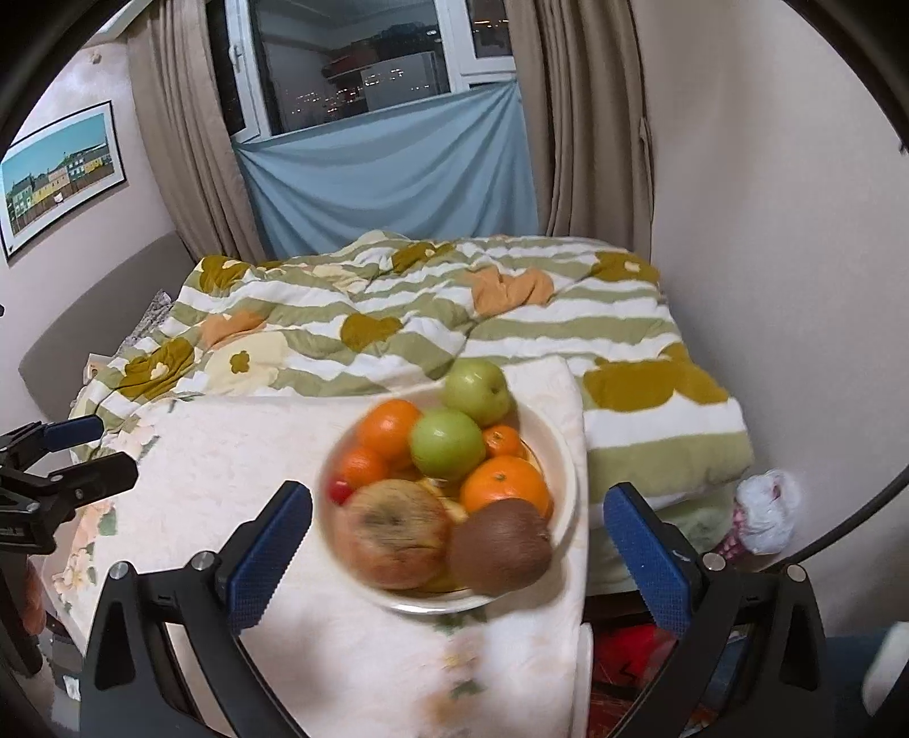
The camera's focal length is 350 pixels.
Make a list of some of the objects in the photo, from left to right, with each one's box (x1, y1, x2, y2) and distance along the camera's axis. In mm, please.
bed: [45, 231, 753, 673], 766 mm
striped duvet: [73, 232, 752, 549], 888 mm
light blue cloth: [236, 82, 539, 258], 1222 mm
white fruit bowl: [314, 384, 578, 614], 256 mm
red cherry tomato: [328, 479, 355, 506], 249 mm
orange fruit: [337, 447, 390, 490], 233 mm
orange fruit: [357, 399, 423, 470], 259 mm
green apple: [410, 408, 486, 481], 229 mm
green apple: [443, 359, 512, 427], 258 mm
orange fruit: [460, 456, 552, 518], 217 mm
orange fruit: [483, 425, 525, 458], 256 mm

